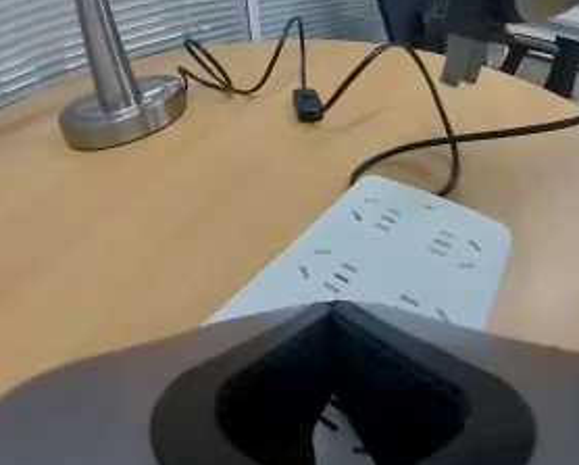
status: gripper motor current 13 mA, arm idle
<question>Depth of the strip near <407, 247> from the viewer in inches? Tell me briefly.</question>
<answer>It's roughly 5.5 inches from the lens.</answer>
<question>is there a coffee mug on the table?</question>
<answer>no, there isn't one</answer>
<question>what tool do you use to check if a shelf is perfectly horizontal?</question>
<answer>a spirit level</answer>
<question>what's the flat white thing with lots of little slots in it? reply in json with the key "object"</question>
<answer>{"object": "power strip"}</answer>
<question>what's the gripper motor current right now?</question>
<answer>13 mA</answer>
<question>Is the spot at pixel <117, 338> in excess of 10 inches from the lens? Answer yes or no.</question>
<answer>No</answer>
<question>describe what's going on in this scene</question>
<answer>a dark gripper at the bottom of the view is over a white power strip on a light wooden table. a black cord with an inline switch runs across the table, and a round metal base with a pole stands near the back. there are window blinds in the background.</answer>
